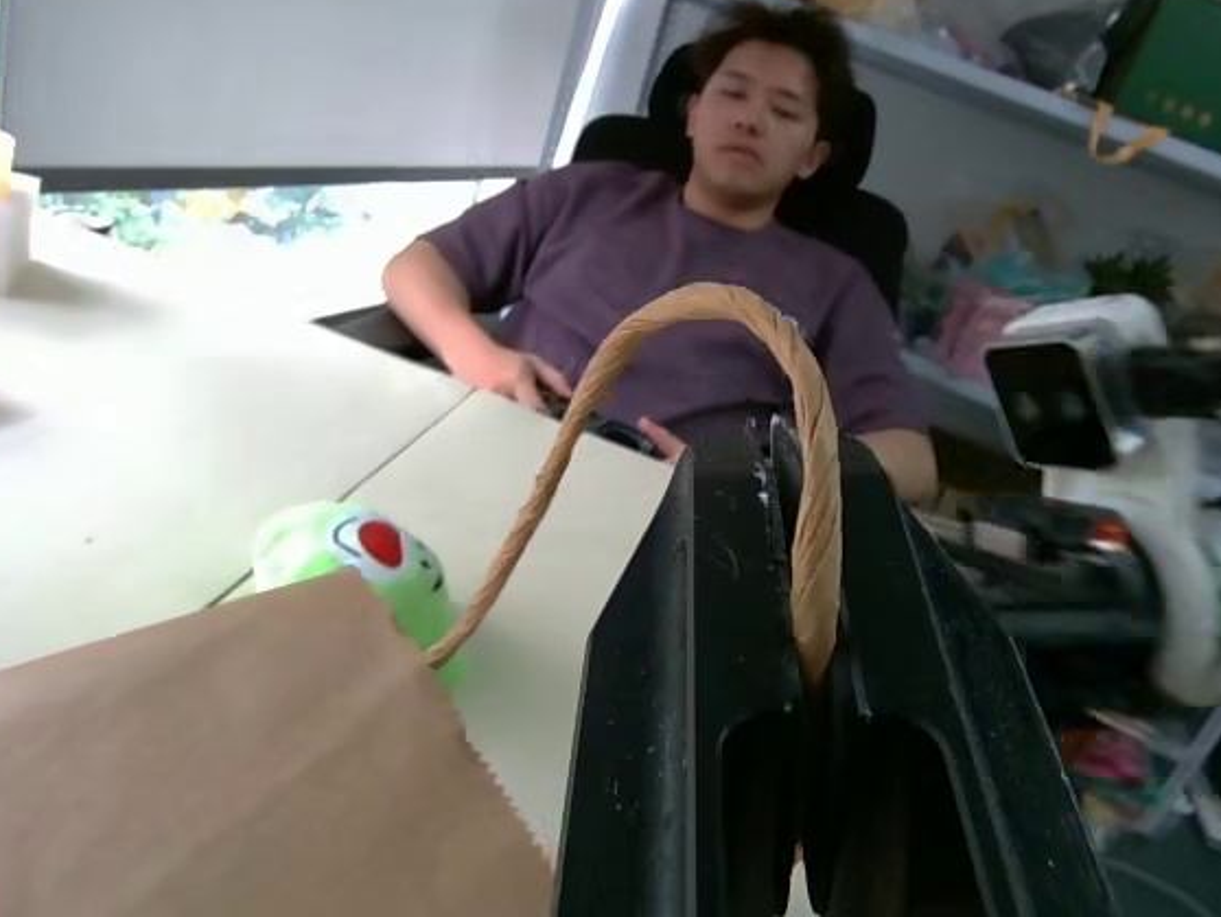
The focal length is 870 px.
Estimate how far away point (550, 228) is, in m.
1.087
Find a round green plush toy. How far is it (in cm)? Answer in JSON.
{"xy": [314, 539], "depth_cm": 35.6}
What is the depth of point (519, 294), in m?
1.089
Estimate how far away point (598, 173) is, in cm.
112.1
